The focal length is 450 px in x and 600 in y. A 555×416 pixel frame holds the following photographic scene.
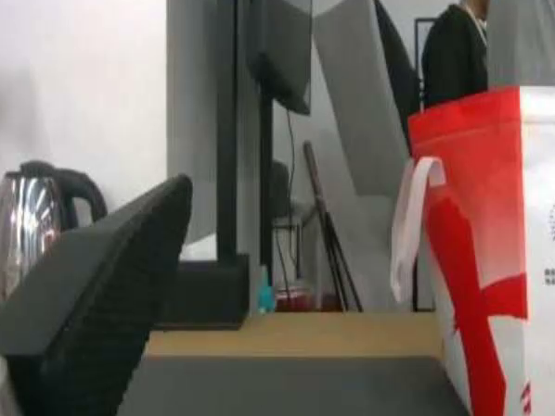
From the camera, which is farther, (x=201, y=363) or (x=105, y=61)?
(x=105, y=61)

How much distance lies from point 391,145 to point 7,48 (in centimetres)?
131.0

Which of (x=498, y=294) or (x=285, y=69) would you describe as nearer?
(x=498, y=294)

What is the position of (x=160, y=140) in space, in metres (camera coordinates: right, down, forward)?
(-0.247, -0.110, 1.017)

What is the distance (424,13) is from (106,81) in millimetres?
2364

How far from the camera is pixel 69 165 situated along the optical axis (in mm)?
1049

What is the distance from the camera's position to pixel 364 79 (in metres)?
1.84

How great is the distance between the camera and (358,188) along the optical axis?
2145 millimetres

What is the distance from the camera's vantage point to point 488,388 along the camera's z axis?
0.41m

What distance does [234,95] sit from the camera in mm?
1114

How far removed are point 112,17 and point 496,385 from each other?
93.5 cm

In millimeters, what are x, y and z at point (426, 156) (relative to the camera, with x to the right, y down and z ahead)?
(163, -42, 473)

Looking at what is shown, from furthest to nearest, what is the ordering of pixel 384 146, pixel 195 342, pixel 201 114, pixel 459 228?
pixel 384 146
pixel 201 114
pixel 195 342
pixel 459 228

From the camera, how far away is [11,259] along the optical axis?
919 millimetres

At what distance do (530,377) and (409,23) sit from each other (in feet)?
9.08

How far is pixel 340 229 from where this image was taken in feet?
9.81

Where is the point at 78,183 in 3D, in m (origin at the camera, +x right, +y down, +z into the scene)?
(-0.391, -0.037, 0.967)

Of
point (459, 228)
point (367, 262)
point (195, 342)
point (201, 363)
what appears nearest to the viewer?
point (459, 228)

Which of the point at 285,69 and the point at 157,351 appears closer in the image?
the point at 157,351

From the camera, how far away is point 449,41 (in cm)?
161.1

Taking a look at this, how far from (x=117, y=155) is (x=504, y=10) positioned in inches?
39.09

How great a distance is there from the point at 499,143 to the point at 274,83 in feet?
2.61

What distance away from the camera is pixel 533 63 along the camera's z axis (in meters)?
1.01
